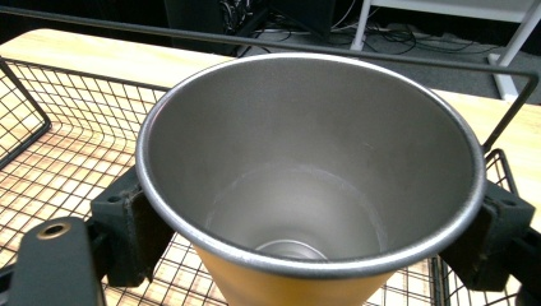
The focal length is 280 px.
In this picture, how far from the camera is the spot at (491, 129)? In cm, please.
About 26 cm.
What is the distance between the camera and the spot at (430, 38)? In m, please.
About 1.67 m.
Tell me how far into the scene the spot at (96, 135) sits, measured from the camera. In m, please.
About 0.27 m.
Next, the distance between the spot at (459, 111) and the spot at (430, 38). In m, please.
About 1.72 m.
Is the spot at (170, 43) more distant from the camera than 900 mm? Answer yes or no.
Yes.
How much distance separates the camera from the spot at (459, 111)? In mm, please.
About 283 mm.
